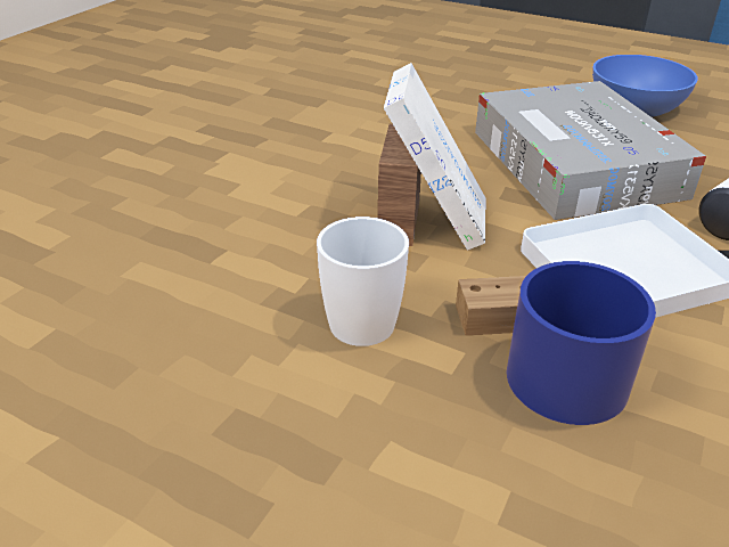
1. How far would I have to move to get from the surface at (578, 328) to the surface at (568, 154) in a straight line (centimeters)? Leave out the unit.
23.3
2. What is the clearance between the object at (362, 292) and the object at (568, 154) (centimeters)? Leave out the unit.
21.6
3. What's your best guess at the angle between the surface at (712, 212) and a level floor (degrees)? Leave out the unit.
90
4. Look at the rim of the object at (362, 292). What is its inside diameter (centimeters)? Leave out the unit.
6.3
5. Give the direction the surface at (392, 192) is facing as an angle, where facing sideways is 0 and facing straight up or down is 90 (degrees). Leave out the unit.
0
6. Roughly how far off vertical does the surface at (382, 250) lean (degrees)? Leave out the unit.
3
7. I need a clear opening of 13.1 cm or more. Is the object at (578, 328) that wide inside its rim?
No.
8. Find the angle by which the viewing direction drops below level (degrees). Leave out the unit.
36
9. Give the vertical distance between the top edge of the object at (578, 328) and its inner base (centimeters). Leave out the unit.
7.4
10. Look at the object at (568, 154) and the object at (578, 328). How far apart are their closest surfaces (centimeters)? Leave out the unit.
18.0
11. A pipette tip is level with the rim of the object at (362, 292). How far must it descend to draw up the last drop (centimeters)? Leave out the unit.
7.2
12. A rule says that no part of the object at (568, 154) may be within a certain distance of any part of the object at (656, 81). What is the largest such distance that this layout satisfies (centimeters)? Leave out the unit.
1.1
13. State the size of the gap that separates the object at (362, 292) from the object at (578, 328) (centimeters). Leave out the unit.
8.6
